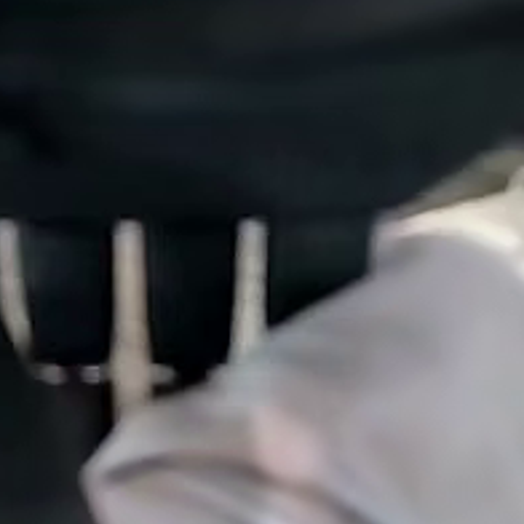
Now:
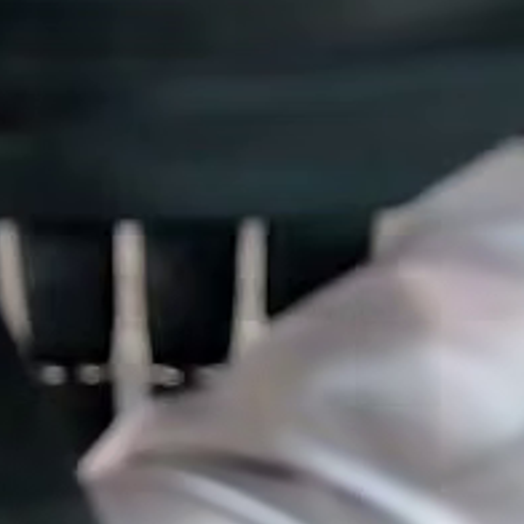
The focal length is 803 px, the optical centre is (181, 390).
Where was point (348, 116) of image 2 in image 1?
on the gripper
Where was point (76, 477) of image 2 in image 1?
on the gripper
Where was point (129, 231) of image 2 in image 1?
on the gripper
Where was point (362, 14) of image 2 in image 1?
on the gripper
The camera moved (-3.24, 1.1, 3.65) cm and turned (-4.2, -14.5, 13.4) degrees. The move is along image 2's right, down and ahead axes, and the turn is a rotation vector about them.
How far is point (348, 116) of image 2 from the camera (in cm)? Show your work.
In image 1: it moves with the camera, so can't triangulate
Depth by eye ≈ 6.7 cm
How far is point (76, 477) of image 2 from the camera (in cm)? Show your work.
In image 1: it moves with the camera, so can't triangulate
Depth by eye ≈ 7.5 cm
